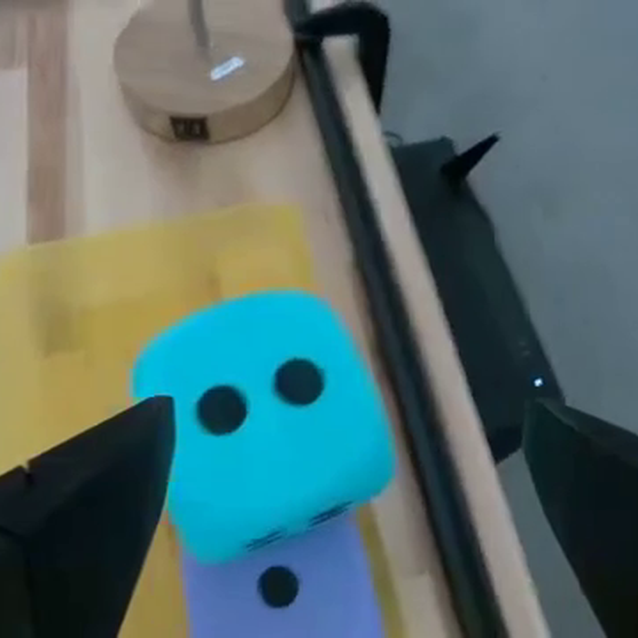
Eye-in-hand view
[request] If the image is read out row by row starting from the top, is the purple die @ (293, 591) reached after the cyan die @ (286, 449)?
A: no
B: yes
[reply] B
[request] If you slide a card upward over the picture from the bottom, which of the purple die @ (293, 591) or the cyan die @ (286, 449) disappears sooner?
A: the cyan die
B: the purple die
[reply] B
